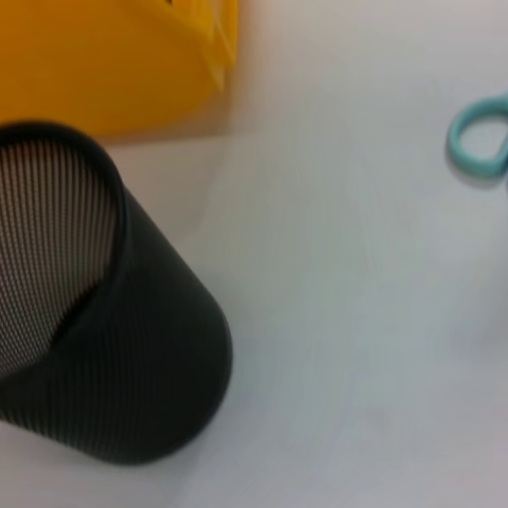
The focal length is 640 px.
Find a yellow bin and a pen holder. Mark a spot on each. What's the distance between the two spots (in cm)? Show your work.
Yellow bin: at (106, 68), depth ≈ 27.1 cm
Pen holder: at (42, 307), depth ≈ 25.4 cm
Offset across the image ≈ 10.1 cm
Depth offset = 27.1 - 25.4 = 1.7 cm
Total distance = √(offset across the image² + depth offset²) = √(10.1² + 1.7²) = 10.2 cm
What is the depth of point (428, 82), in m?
0.279
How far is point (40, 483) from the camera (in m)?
0.254
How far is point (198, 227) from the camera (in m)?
0.282
